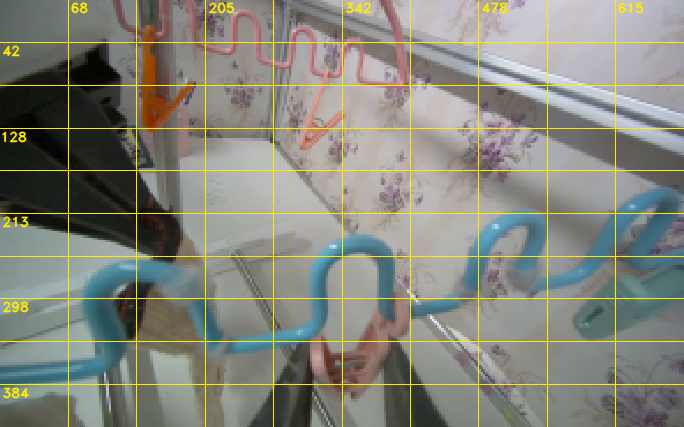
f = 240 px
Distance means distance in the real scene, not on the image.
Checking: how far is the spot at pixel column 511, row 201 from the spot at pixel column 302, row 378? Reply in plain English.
That's roughly 443 mm.
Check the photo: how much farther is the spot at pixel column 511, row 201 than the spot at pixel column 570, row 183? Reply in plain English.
56 mm behind.
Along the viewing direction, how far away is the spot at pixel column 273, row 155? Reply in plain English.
About 752 mm.
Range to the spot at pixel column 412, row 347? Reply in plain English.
It's roughly 405 mm from the lens.
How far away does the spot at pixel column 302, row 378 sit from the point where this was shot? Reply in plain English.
74 mm, roughly.
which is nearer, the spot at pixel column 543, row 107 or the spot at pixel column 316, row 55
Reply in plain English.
The spot at pixel column 543, row 107 is closest.
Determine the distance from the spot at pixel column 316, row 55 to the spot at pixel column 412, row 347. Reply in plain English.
That's roughly 699 mm.
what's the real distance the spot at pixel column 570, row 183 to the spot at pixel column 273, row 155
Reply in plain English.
They're about 695 mm apart.
